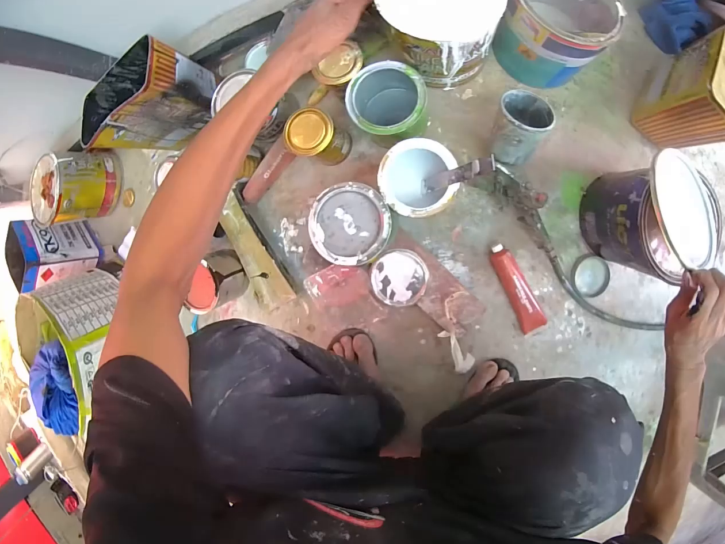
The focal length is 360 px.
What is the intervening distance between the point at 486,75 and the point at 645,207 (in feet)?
1.13

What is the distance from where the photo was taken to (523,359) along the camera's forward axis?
1.944ft

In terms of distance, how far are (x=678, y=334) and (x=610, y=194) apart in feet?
0.76

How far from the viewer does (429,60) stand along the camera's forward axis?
41.4 cm

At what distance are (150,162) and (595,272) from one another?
937mm

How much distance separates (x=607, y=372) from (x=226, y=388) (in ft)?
2.25

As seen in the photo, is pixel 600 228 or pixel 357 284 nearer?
pixel 600 228

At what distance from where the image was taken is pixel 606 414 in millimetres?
197

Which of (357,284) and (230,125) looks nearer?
(230,125)

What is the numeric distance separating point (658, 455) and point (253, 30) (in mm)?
864

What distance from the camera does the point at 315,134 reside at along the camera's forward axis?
46.3cm

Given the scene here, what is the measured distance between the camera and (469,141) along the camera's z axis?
539mm

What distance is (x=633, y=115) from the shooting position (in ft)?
1.51

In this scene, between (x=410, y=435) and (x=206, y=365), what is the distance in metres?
0.57

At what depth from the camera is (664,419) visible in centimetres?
30.1

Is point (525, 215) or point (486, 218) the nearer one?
point (525, 215)

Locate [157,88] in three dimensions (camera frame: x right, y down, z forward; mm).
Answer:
(-301, -263, 398)

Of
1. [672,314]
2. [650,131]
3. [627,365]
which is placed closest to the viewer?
[672,314]

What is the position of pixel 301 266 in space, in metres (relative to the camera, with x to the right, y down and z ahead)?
(-0.110, -0.011, 0.635)

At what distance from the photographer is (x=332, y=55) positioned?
431mm

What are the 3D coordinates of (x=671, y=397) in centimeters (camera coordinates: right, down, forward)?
(38.2, 15.5, 29.6)

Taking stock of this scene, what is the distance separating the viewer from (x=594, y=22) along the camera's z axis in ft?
1.18

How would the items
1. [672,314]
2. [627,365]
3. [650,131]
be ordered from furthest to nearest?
[627,365]
[650,131]
[672,314]
